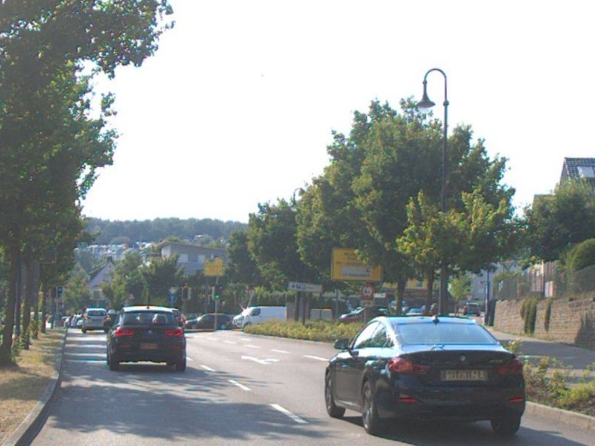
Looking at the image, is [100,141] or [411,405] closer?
[411,405]

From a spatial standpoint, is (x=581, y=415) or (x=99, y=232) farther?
(x=99, y=232)

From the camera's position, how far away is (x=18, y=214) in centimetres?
2303

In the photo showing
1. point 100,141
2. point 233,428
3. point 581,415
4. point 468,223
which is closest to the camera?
point 233,428

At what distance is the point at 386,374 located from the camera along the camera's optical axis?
13576 millimetres

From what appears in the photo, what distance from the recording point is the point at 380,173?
1431 inches

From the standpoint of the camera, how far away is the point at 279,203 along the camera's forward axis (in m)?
68.5

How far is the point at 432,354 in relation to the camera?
13.5m

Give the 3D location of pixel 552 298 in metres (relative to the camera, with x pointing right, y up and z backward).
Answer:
(12.23, -3.49, -58.62)

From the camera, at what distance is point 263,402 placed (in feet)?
61.8

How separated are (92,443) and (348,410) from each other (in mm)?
4894

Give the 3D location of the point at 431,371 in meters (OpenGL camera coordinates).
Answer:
(1.49, -1.57, -13.39)

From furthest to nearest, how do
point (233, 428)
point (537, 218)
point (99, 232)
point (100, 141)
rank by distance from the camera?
point (537, 218) > point (99, 232) > point (100, 141) > point (233, 428)

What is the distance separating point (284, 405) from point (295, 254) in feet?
155

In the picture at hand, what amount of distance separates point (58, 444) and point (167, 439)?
128 cm

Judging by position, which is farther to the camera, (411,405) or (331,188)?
(331,188)

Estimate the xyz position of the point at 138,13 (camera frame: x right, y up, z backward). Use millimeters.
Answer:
(-1876, 2362, -14281)

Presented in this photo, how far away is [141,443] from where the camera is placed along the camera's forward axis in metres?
13.0

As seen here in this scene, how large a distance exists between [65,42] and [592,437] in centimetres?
752

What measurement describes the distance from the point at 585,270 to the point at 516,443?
44.7 m

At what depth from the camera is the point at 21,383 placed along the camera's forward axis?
65.8ft

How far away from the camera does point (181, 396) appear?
65.7 ft

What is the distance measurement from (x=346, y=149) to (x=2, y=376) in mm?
27104
